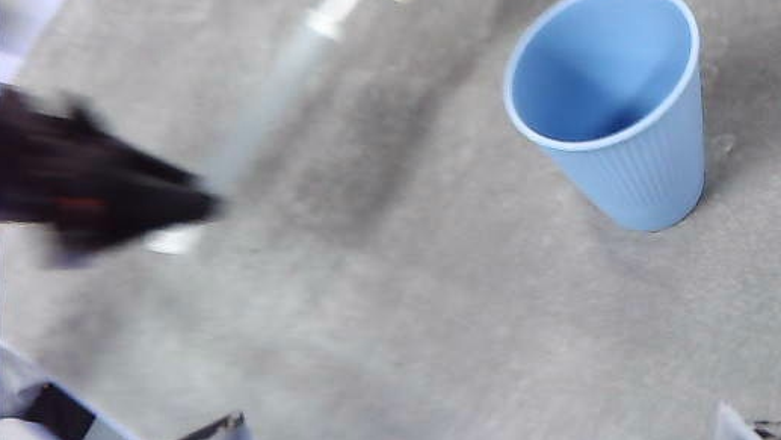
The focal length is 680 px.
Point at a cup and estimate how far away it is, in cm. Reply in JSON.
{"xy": [612, 99], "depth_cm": 35.1}
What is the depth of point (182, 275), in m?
0.51
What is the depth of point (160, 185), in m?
0.33
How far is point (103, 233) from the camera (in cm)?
31.1
